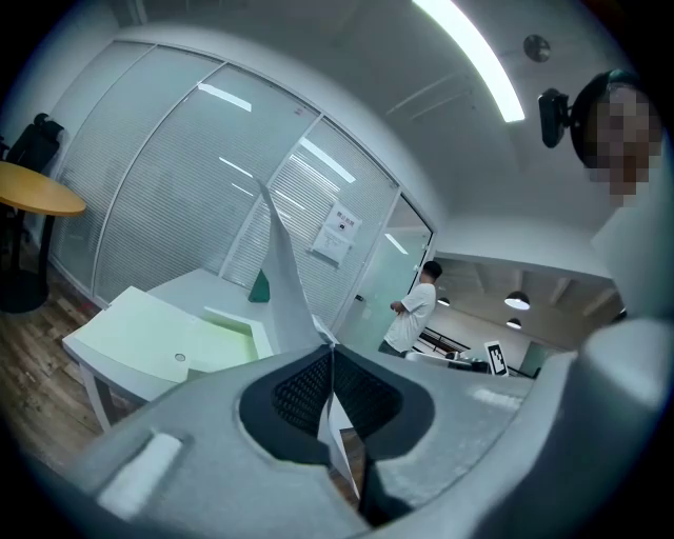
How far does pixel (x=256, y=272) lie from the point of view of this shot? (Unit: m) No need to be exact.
I'd say 1.2m.
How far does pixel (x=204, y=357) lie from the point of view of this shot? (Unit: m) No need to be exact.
I'd say 0.3m.
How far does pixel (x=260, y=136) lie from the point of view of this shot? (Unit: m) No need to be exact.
I'd say 1.0m.
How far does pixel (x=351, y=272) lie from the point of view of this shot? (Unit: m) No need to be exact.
I'd say 1.6m.
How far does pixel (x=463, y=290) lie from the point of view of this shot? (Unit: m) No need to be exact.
I'd say 4.6m.
